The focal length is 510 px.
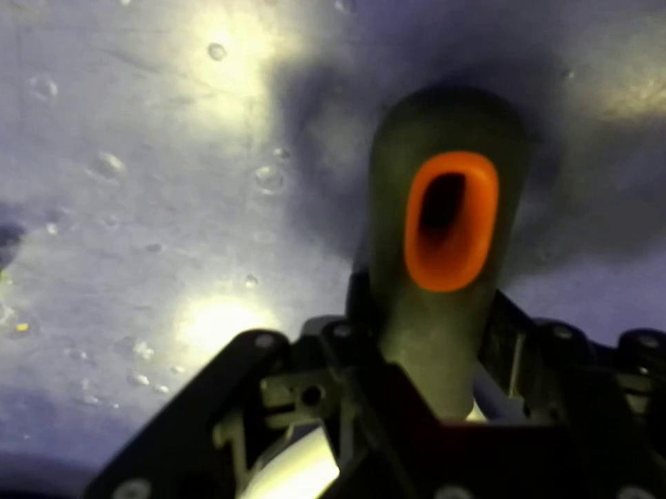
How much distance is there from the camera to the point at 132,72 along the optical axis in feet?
0.426

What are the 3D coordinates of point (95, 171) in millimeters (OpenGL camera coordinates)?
(-70, 23, -149)

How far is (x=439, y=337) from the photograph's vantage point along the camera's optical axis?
5.64 inches

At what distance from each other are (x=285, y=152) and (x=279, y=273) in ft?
0.149

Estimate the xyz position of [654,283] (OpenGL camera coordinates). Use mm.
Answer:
(104, -11, -166)

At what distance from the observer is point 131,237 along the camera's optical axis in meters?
0.163

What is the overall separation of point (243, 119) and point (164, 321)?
0.293 feet

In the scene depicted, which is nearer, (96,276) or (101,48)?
(101,48)

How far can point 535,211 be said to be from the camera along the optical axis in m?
0.150

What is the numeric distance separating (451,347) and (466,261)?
0.097 feet

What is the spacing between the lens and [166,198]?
15.3 centimetres

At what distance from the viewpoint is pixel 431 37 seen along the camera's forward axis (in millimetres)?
121

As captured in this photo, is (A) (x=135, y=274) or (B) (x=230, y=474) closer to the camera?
(B) (x=230, y=474)

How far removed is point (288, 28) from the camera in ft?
0.399

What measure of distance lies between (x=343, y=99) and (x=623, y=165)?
0.257 feet

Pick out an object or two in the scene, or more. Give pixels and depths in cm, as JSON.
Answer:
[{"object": "handle", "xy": [445, 125], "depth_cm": 11.5}]

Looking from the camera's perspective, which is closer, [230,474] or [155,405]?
[230,474]

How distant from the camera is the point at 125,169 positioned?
0.484ft
